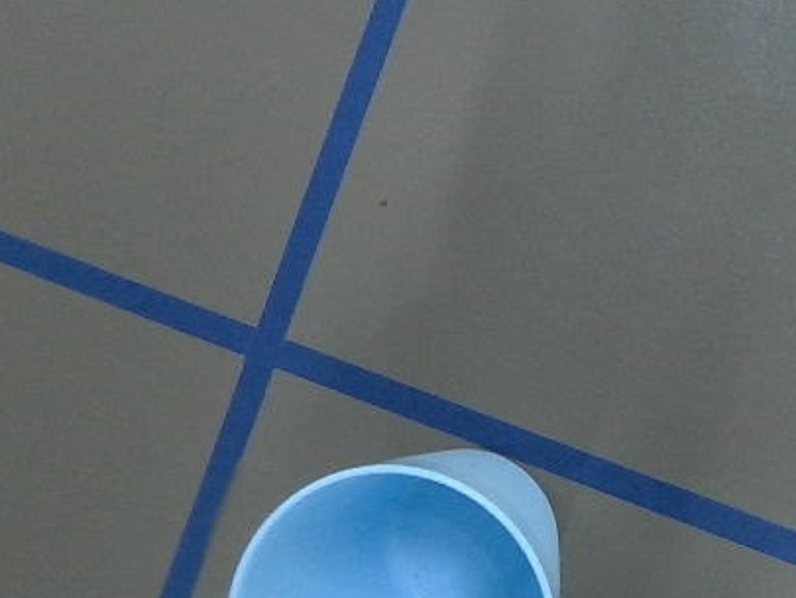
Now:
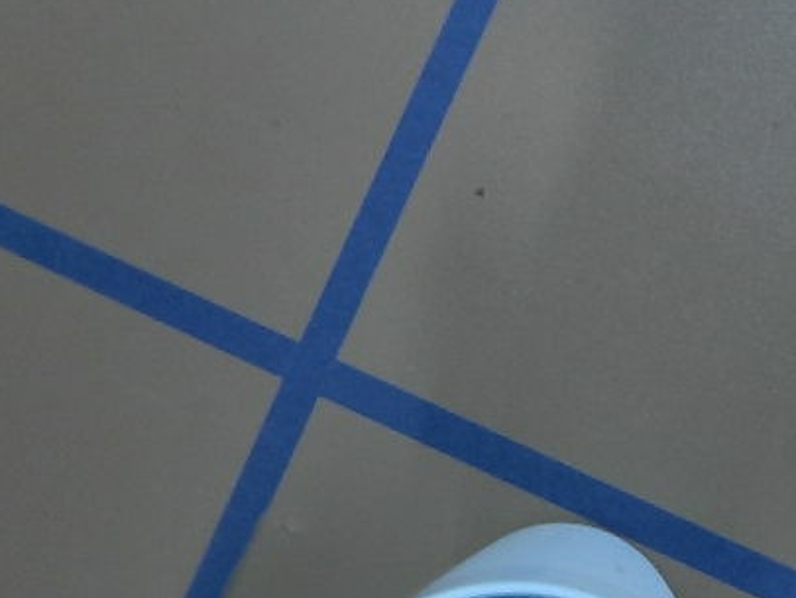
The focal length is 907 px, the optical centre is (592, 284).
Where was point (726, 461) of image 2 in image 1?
[583, 394]
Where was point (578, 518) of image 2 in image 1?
[474, 445]
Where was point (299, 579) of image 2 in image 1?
[269, 507]
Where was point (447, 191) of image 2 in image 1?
[359, 205]
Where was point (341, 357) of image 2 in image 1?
[288, 336]
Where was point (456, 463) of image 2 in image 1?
[381, 411]
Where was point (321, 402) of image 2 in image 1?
[276, 372]
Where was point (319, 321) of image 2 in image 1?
[270, 311]
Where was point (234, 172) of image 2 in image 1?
[198, 201]
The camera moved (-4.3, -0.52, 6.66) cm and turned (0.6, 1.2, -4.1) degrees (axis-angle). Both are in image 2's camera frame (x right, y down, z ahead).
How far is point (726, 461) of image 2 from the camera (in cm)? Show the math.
Same point in image 1: (583, 394)
Lens distortion: small
Corrected for the turn = (583, 394) rotated by (-0.6, -1.2, 4.1) degrees = (556, 402)
Shift in x = 556 − 726 = -170 px
Pixels from centre = 556 − 592 = -36 px
Depth = (focal length × move right − pixels from centre × move ahead) ÷ shift = (907 × (-4.3) − (-36) × 6.66) ÷ (-170) = (-3900.1 − (-239.76)) ÷ (-170) = -3660.34 ÷ (-170) = 21.5 cm
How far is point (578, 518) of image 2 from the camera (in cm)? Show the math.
Same point in image 1: (474, 445)
Lens distortion: small
Corrected for the turn = (474, 445) rotated by (-0.6, -1.2, 4.1) degrees = (443, 446)
Shift in x = 443 − 578 = -135 px
Pixels from centre = 443 − 592 = -149 px
Depth = (focal length × move right − pixels from centre × move ahead) ÷ shift = (907 × (-4.3) − (-149) × 6.66) ÷ (-135) = (-3900.1 − (-992.34)) ÷ (-135) = -2907.76 ÷ (-135) = 21.5 cm
